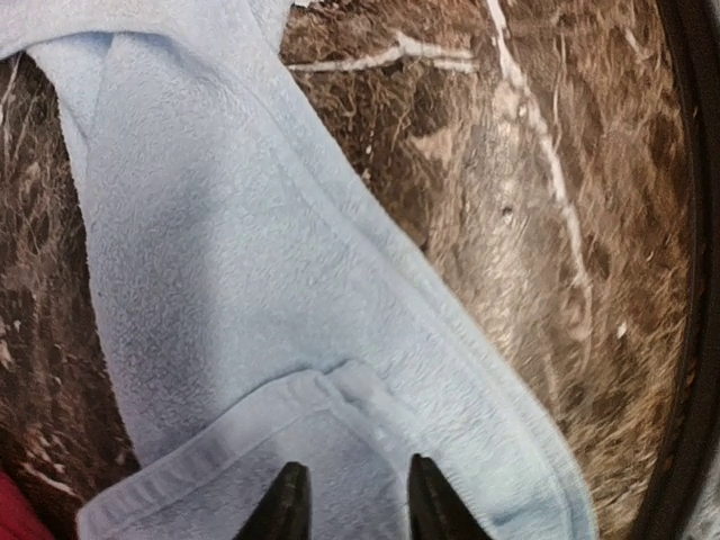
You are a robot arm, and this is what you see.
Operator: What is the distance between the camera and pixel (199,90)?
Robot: Measured from the camera, pixel (199,90) is 11.2 cm away.
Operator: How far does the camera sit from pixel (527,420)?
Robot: In this image, the depth of pixel (527,420) is roughly 13.1 cm.
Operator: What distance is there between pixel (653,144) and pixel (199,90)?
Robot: The actual distance between pixel (653,144) and pixel (199,90) is close to 18.3 cm.
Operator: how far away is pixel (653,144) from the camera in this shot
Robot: The camera sees pixel (653,144) at a depth of 12.6 cm.
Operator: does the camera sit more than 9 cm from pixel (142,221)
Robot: Yes
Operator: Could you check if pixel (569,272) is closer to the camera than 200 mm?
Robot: Yes
